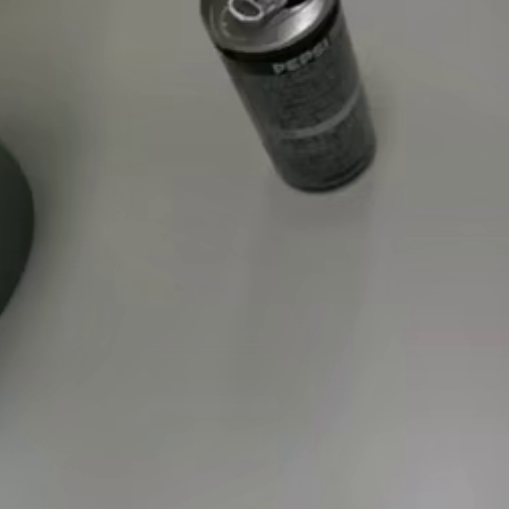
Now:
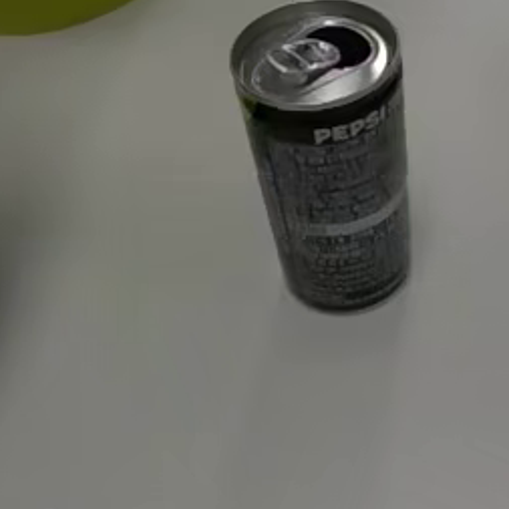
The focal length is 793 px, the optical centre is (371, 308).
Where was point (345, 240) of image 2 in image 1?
[313, 139]
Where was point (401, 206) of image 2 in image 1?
[357, 105]
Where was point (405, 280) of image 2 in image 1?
[372, 158]
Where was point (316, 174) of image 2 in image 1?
[280, 95]
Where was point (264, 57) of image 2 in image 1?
[227, 5]
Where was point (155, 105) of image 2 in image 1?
[152, 14]
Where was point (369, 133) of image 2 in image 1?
[317, 60]
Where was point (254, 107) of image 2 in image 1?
[224, 50]
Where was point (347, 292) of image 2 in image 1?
[323, 177]
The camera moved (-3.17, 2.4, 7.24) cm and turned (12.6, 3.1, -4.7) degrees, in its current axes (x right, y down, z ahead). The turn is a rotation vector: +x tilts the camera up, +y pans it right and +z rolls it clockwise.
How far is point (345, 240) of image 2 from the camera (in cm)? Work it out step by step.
Same point in image 1: (313, 139)
Lens distortion: small
Without the rotation = (313, 139) rotated by (-12.6, -3.1, 4.7) degrees = (278, 310)
Shift in y = 310 - 240 = 70 px
Pixels from centre = 310 - 308 = 2 px
Depth = (focal length × move down - pixels from centre × move ahead) / shift = (793 × 2.4 - 2 × 7.24) / 70 = (1903.2 - 14.48) / 70 = 1888.72 / 70 = 27.0 cm
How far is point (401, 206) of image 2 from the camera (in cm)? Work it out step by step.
Same point in image 1: (357, 105)
Lens distortion: small
Without the rotation = (357, 105) rotated by (-12.6, -3.1, 4.7) degrees = (324, 281)
Shift in x = 324 - 401 = -77 px
Pixels from centre = 324 - 371 = -47 px
Depth = (focal length × move right - pixels from centre × move ahead) / shift = (793 × (-3.17) - (-47) × 7.24) / (-77) = (-2513.81 - (-340.28)) / (-77) = -2173.53 / (-77) = 28.2 cm
